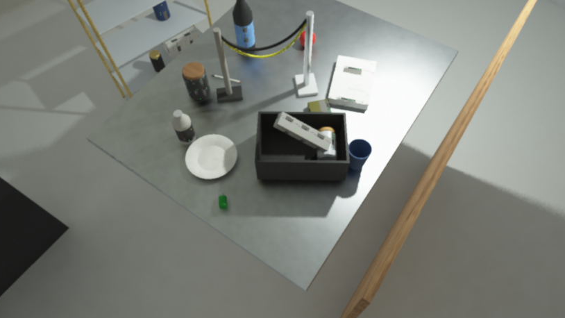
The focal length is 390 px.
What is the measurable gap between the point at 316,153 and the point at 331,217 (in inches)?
9.29

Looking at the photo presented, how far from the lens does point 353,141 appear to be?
1304 millimetres

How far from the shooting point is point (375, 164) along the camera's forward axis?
1359 millimetres

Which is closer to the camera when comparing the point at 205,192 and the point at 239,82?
the point at 205,192

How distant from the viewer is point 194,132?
139.8 centimetres

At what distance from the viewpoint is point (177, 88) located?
1551mm

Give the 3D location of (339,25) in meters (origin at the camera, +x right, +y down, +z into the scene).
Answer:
(0.253, -0.590, 1.720)

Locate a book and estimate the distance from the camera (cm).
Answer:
(352,82), 150.7 cm

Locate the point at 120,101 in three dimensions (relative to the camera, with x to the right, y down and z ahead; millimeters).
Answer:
(-1055, -377, 2527)

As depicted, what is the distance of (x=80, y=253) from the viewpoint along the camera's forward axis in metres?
2.02

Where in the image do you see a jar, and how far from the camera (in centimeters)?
(196, 80), 142.4 centimeters

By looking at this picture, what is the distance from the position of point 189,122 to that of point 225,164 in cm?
19.1

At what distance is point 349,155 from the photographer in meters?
1.29

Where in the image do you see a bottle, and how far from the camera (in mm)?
(243, 21), 1486 mm

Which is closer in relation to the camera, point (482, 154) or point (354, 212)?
point (354, 212)

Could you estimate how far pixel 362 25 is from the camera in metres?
1.72

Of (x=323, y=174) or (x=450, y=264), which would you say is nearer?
(x=323, y=174)

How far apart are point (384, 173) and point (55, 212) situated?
1845mm

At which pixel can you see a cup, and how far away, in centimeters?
[359,151], 135.1 centimeters

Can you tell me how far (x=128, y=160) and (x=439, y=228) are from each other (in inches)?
61.93

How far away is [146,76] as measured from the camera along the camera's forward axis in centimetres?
232.2
